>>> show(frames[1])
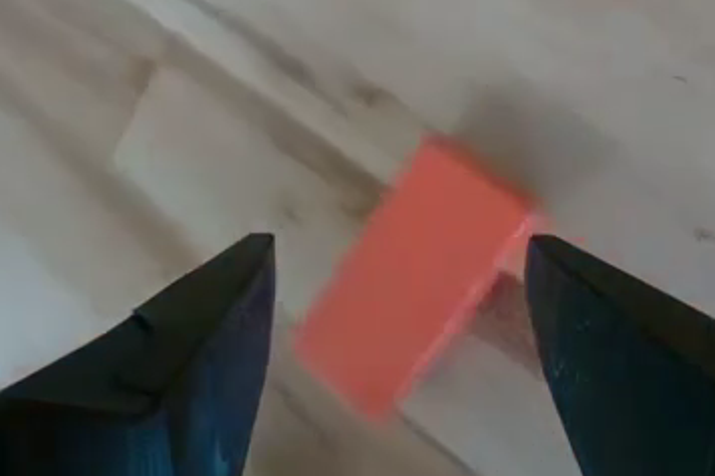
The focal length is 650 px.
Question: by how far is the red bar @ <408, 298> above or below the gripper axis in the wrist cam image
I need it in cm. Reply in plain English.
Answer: In the wrist camera image, the vertical offset of the red bar @ <408, 298> from the gripper's pointing line is 2 cm down.

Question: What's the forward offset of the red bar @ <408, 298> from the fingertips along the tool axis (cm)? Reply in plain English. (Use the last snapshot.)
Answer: Depth-wise, along the approach, the red bar @ <408, 298> lies in front of the fingers by 3 cm.

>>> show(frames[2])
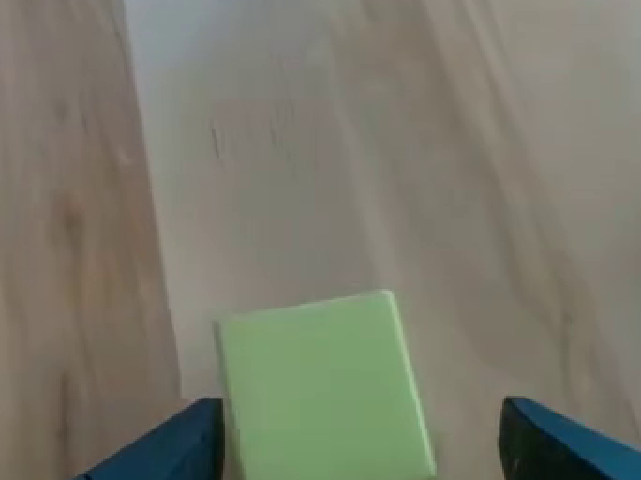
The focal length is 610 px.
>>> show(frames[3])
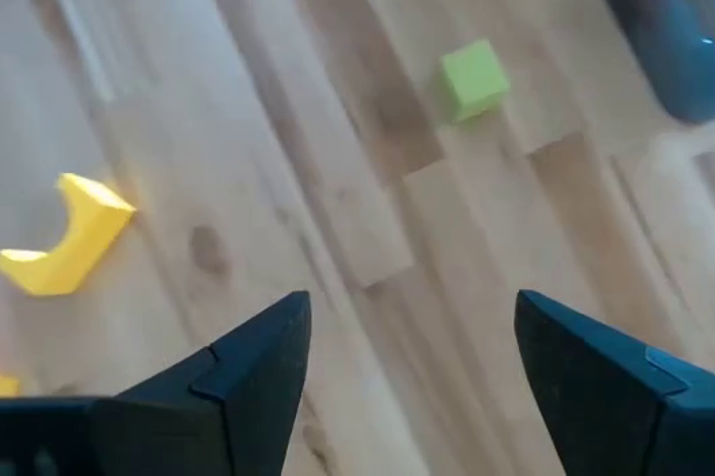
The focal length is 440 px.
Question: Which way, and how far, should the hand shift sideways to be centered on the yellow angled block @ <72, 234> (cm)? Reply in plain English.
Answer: The side offset from the fingertips to the yellow angled block @ <72, 234> works out to 17 cm to the left.

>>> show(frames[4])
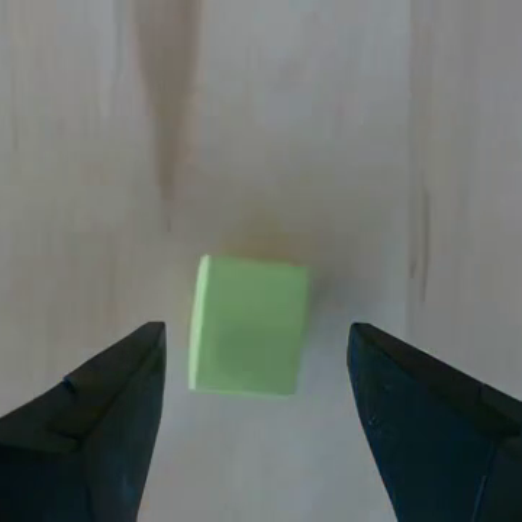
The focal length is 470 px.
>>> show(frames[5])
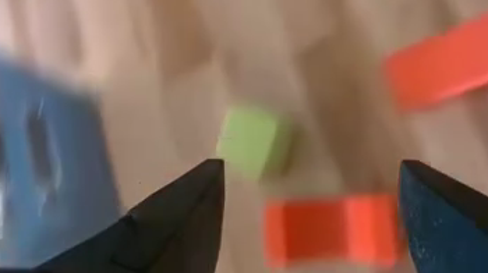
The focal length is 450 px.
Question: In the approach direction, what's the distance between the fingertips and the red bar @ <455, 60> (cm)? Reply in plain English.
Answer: The forward distance from the fingertips along the approach axis to the red bar @ <455, 60> is 11 cm.

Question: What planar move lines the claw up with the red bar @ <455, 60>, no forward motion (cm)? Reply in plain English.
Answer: The alignment correction needed for the red bar @ <455, 60> in the gripper's own frame is 7 cm to the right and 0 cm up.

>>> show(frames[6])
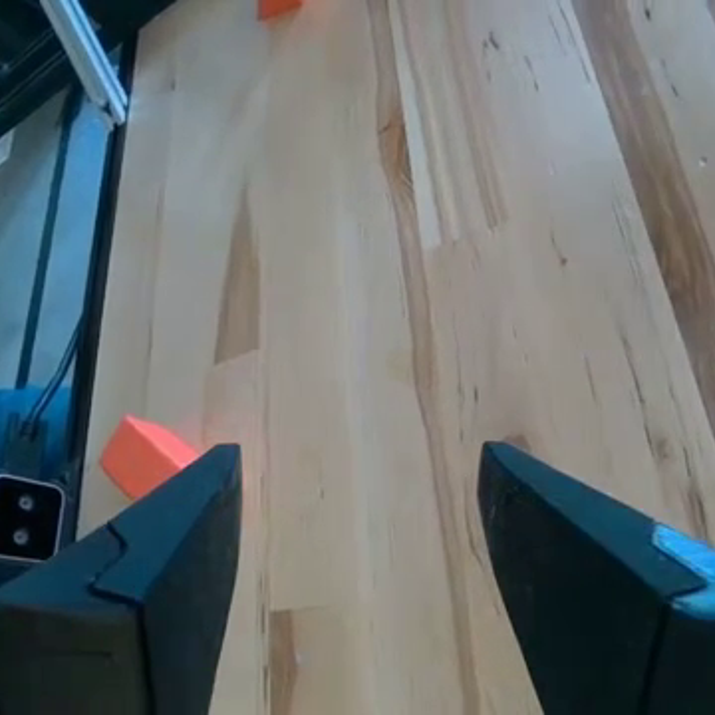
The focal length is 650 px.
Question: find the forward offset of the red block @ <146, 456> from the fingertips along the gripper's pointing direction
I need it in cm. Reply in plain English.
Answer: The forward offset of the red block @ <146, 456> from the gripper's fingertips along the gripper's pointing direction is 18 cm.

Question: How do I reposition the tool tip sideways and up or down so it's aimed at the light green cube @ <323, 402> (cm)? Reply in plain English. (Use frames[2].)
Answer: Along its own axes, the gripper should go toward the light green cube @ <323, 402> by 1 cm to the left and 1 cm up.

